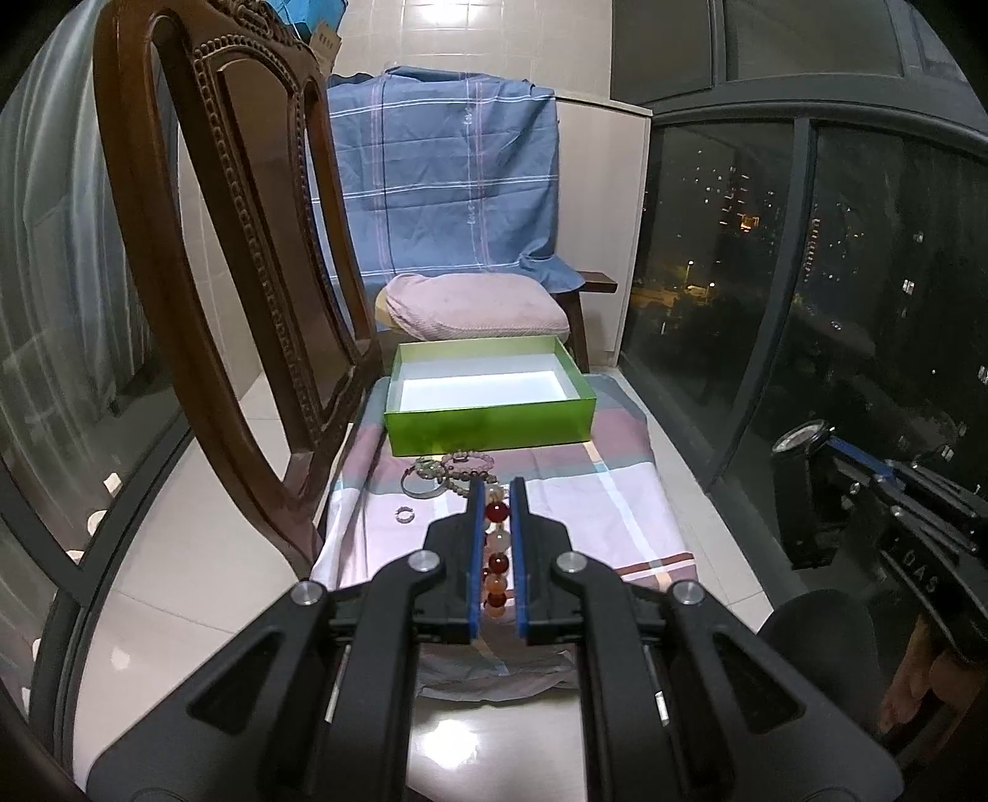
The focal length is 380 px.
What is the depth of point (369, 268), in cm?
112.8
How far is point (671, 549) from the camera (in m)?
0.36
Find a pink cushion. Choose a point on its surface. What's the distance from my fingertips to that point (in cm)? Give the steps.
Where the fingertips would meet: pixel (492, 490), depth ≈ 13.1 cm
Pink cushion: pixel (454, 305), depth ≈ 76.0 cm
Forward = object depth - fingertip depth = 76.0 - 13.1 = 62.9 cm
Right of the fingertips ≈ -7.9 cm
Down from the fingertips ≈ -21.2 cm
Total distance = √(forward² + right² + down²) = √(62.9² + (-7.9)² + (-21.2)²) = 66.8 cm
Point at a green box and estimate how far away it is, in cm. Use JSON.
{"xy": [454, 391], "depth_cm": 63.0}
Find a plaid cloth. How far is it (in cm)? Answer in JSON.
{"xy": [602, 485], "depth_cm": 44.9}
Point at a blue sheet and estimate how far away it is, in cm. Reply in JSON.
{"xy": [447, 163], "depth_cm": 109.2}
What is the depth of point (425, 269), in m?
1.18
